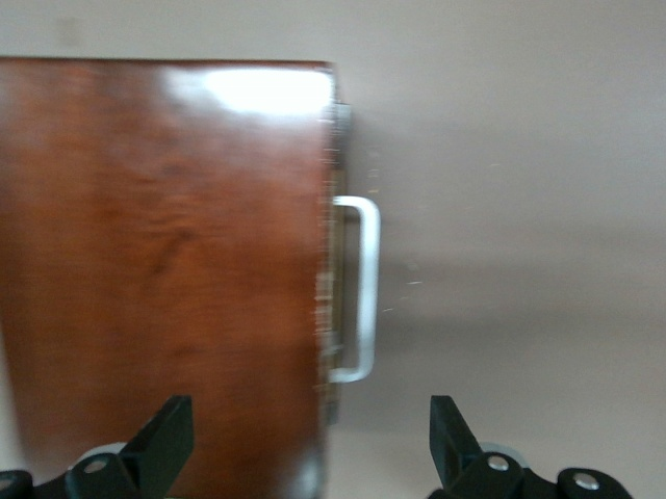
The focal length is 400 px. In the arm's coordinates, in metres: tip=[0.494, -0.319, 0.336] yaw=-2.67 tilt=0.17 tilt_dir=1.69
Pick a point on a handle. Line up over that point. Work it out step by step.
Handle: pixel (368, 244)
Where the gripper would land: (333, 293)
Offset right in the picture ≈ 0.027 m
Offset up in the picture ≈ 0.023 m
Picture right, in the arm's axes = (cos(yaw), sin(yaw)) = (cos(-2.67), sin(-2.67)) = (-0.891, -0.454)
Picture up, in the arm's axes = (-sin(yaw), cos(yaw)) = (0.454, -0.891)
Move = offset right × picture right + offset up × picture up = 0.027 × (-0.891, -0.454) + 0.023 × (0.454, -0.891) = (-0.014, -0.033) m
Target = tip + move = (0.494, -0.319) + (-0.014, -0.033) = (0.480, -0.352) m
Length of the move = √((-0.014)² + (-0.033)²) = 0.036 m
Lined up to begin with (within 0.02 m)? 0.036 ≥ 0.02, so no
